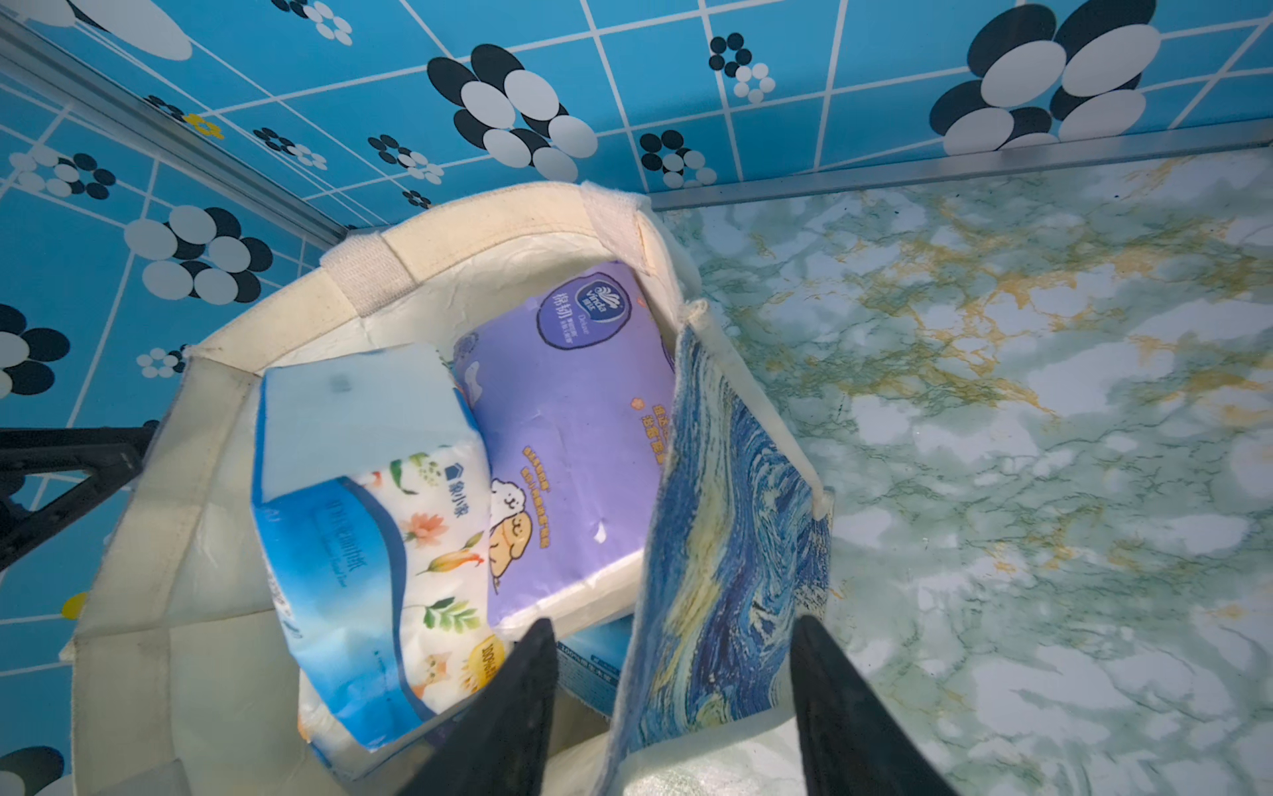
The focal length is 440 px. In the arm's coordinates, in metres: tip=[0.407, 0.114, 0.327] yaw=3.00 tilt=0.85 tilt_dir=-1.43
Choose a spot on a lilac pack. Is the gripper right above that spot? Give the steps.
Lilac pack: at (571, 442)
Going straight down, the gripper lands at: (775, 581)
Error right in the image ≈ -0.049 m
Error up in the image ≈ 0.054 m
Image right, in the arm's axes = (cos(yaw), sin(yaw)) = (cos(3.00), sin(3.00)) = (-0.990, 0.141)
Image up, in the arm's axes = (-sin(yaw), cos(yaw)) = (-0.141, -0.990)
Move = error right × image right + error up × image up = -0.049 × (-0.990, 0.141) + 0.054 × (-0.141, -0.990) = (0.041, -0.060) m
Target = tip + move = (0.407, 0.114) + (0.041, -0.060) = (0.448, 0.054) m
Distance to move = √(0.041² + (-0.060)²) = 0.073 m
Lined up (within 0.02 m)? 0.073 ≥ 0.02, so no
